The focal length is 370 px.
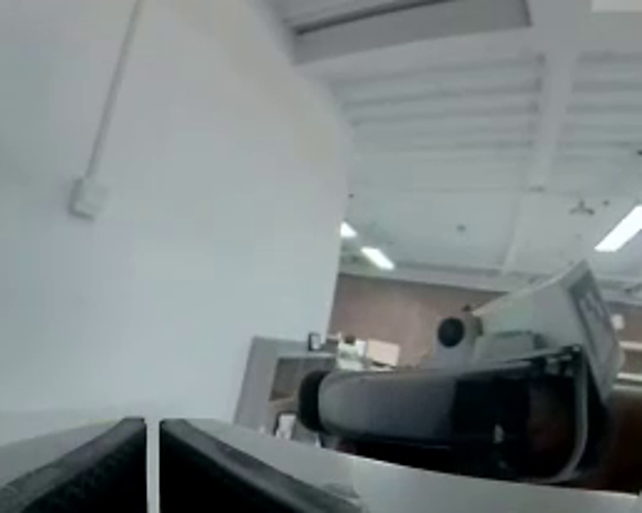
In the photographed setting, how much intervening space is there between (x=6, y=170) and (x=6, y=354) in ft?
1.420

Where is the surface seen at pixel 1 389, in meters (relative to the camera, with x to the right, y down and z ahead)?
(-0.683, 0.330, 0.615)

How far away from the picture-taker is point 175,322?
117.9 centimetres

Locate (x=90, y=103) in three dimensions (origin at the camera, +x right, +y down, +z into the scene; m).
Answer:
(-0.547, -0.400, 0.779)

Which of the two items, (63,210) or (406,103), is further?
(406,103)

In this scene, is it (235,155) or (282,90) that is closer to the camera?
(235,155)

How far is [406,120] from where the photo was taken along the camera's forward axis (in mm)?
2709

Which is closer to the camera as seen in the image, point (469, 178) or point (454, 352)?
point (454, 352)

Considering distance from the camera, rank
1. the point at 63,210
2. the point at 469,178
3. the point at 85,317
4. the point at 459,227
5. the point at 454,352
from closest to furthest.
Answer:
the point at 454,352, the point at 63,210, the point at 85,317, the point at 469,178, the point at 459,227

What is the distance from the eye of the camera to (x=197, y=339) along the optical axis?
130.4 centimetres

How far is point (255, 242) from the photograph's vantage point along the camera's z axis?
1613mm

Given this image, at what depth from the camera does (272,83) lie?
165.8cm

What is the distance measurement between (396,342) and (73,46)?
21.874 ft

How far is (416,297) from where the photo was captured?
688.6 cm

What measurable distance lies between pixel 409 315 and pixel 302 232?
5165mm

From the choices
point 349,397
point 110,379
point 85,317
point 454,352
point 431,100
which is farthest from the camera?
point 431,100

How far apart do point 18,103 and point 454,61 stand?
2.118 metres

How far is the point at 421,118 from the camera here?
2.664 m

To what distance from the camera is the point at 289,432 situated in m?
2.071

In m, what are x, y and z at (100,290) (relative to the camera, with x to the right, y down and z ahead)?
(-0.564, 0.098, 0.873)

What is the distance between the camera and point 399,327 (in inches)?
269.35

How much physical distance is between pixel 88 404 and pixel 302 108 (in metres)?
1.726

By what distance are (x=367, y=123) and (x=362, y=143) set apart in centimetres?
31.6
